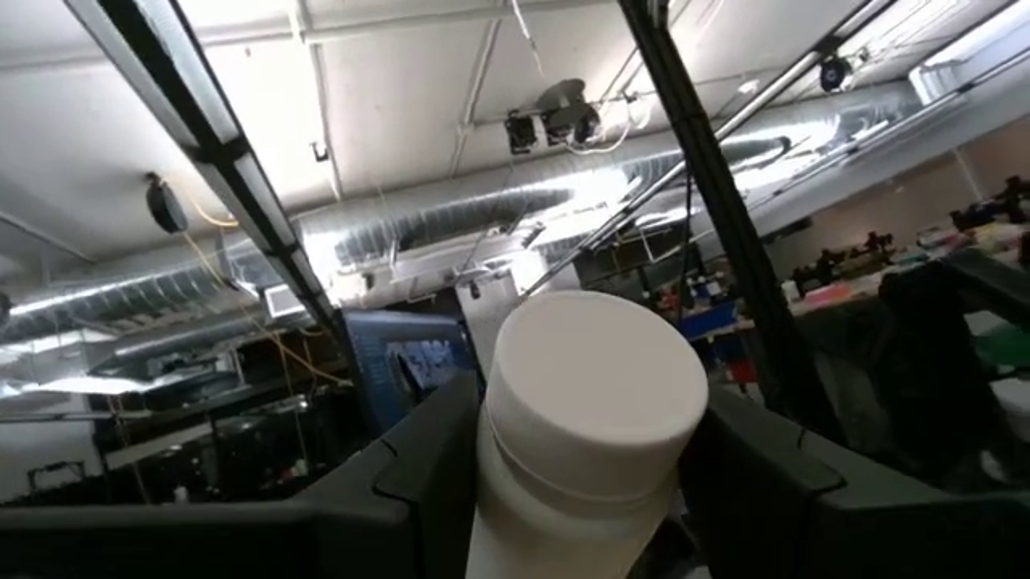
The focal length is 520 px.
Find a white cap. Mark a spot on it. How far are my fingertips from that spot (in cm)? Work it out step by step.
Where the fingertips would meet: at (567, 385), depth ≈ 11.0 cm
White cap: at (596, 402), depth ≈ 8.2 cm
Forward = object depth − fingertip depth = 8.2 − 11.0 = -2.8 cm
Right of the fingertips ≈ 0.2 cm
Down from the fingertips ≈ -0.2 cm
Distance = √(forward² + right² + down²) = √((-2.8)² + 0.2² + (-0.2)²) = 2.8 cm
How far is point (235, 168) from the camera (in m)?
1.983
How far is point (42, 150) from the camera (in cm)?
274.1
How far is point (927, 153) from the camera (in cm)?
511.5
